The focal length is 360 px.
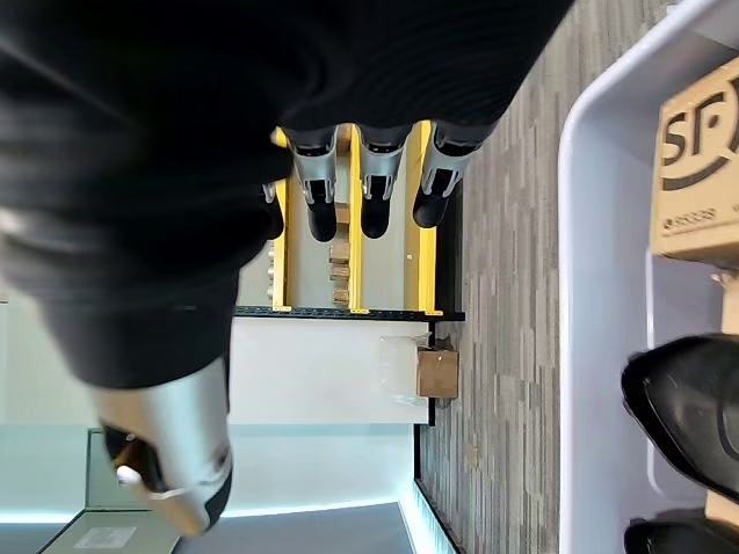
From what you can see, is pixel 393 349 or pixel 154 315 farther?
pixel 393 349

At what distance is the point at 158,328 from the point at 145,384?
0.050 feet

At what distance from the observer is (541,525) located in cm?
107.7

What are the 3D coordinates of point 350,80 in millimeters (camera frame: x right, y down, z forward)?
(-4, -40, 77)

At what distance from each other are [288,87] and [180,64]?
0.02m

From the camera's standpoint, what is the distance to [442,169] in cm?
14.0

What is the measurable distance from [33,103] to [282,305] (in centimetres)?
163.6

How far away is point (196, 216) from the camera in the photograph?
0.06 metres

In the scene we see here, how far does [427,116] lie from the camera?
94 millimetres

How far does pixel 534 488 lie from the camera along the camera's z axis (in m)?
1.11

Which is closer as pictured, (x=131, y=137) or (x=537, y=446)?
(x=131, y=137)

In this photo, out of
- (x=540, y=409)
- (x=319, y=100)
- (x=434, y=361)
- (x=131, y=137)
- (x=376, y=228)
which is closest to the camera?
(x=131, y=137)

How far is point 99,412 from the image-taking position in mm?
77

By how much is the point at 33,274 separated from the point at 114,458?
0.180ft

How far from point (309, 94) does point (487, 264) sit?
1.36 meters

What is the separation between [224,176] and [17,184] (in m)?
0.03

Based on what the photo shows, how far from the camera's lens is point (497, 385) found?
51.07 inches

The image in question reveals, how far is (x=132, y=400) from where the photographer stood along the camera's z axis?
75mm

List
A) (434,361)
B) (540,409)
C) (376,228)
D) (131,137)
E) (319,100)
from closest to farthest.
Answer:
(131,137), (319,100), (376,228), (540,409), (434,361)

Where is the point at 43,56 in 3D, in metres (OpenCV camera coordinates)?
(-0.041, -0.028, 0.046)

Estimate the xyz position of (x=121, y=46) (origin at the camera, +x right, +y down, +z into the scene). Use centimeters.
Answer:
(-3.2, -3.0, 4.7)

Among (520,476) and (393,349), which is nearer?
(520,476)

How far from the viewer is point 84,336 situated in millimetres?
64
